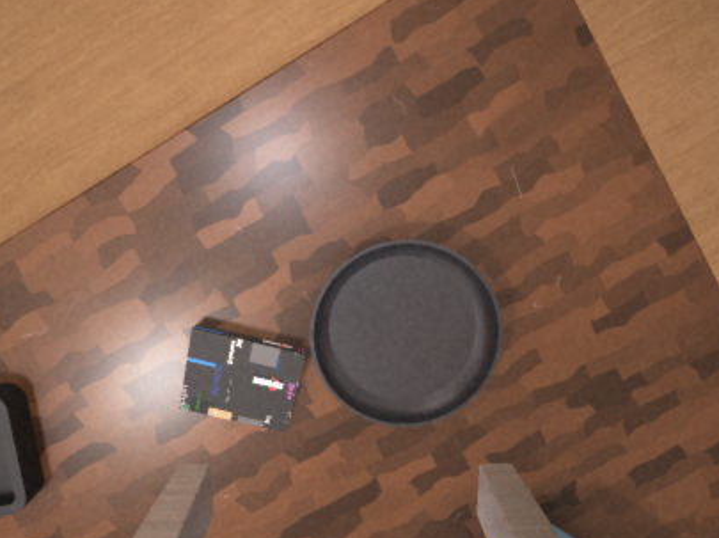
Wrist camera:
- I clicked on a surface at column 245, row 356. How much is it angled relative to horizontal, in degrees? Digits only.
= 11
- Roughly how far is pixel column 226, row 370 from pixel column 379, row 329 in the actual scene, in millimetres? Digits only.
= 97
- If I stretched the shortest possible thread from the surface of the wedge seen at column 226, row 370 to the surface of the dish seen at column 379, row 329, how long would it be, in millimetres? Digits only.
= 5
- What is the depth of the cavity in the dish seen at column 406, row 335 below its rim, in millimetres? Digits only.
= 15
